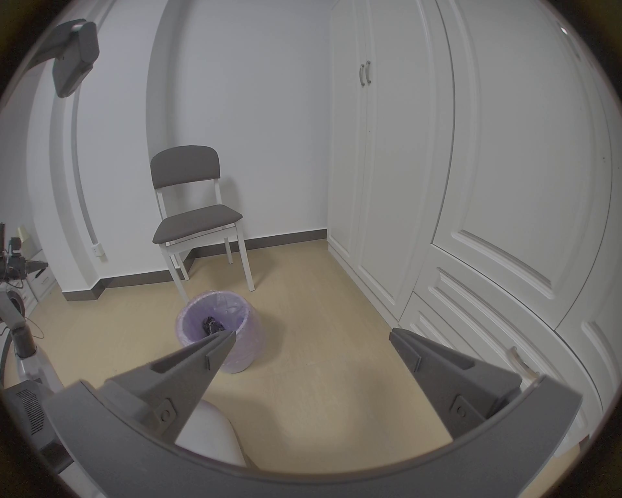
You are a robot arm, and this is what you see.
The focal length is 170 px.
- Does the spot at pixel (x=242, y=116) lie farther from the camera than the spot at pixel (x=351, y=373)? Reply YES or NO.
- YES
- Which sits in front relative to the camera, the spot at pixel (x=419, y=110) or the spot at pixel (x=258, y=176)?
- the spot at pixel (x=419, y=110)
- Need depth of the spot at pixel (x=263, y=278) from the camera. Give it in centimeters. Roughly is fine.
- ~100 cm
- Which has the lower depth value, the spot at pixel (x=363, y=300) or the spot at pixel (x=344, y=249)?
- the spot at pixel (x=363, y=300)
